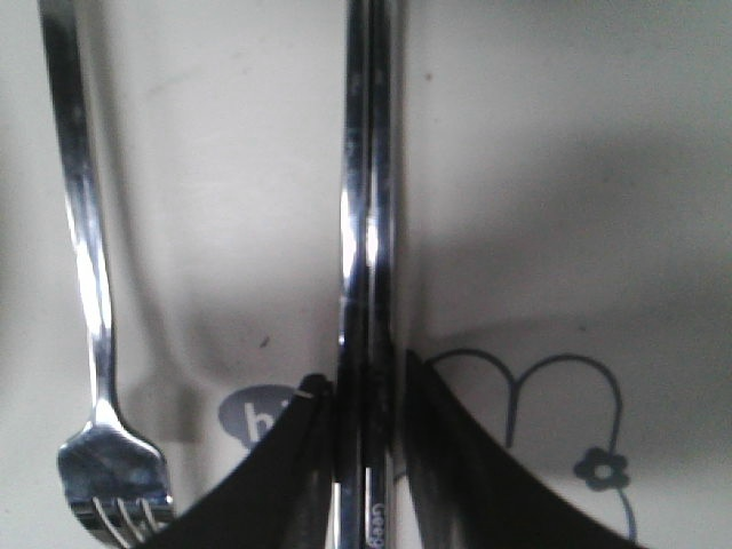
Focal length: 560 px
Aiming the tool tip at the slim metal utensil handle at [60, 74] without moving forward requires 6 cm to the left and 7 cm up.
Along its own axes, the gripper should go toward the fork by 6 cm to the left and 1 cm down.
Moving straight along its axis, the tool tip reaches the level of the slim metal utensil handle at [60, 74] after 2 cm.
